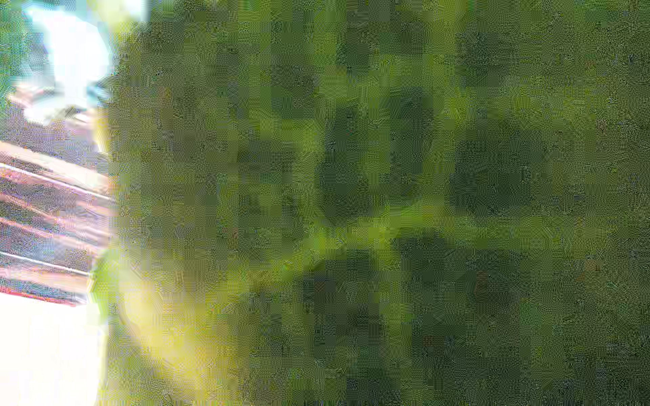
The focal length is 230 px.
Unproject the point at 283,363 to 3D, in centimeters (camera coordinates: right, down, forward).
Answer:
(-0.8, 2.3, 3.6)

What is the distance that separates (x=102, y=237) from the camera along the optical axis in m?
0.307

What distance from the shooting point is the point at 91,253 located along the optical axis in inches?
12.20

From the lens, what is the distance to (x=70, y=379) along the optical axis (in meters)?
0.241

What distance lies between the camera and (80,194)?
290mm

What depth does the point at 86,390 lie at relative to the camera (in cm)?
23.7

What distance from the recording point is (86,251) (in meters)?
0.308

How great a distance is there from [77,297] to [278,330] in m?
0.464

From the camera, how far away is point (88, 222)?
300 millimetres

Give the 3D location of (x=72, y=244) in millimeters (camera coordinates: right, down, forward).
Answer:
(-348, 49, 304)

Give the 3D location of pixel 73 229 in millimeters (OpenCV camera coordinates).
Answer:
(-342, 29, 299)

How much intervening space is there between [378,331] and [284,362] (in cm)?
1.6

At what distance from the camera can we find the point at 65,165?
0.279m

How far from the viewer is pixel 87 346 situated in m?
0.273
